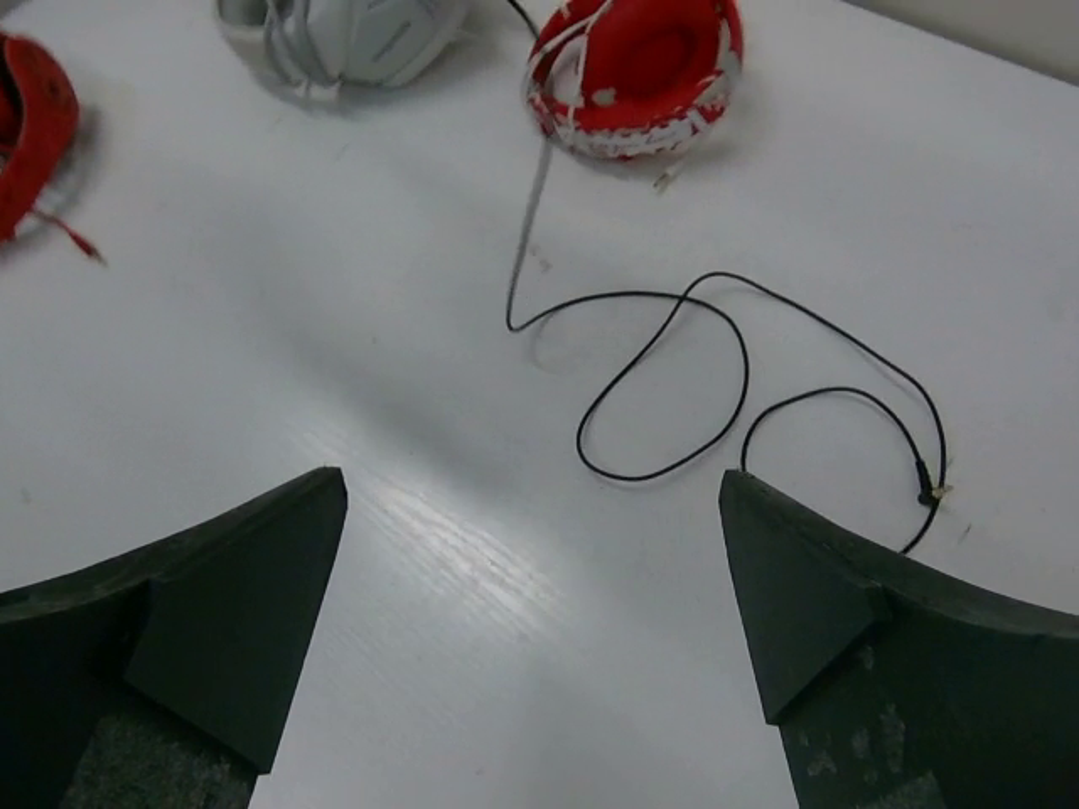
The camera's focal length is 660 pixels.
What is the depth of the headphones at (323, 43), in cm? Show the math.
Real size ≈ 15.1 cm
Opposite edges: (230, 43), (445, 43)
Size in the image = 445 - 230 = 215 px
Distance from the camera = focal length * real size / size in the image = 660 * 15.1 / 215 = 46.4 cm
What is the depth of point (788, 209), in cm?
41.7
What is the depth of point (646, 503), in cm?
35.1
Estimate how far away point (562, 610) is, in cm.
33.3
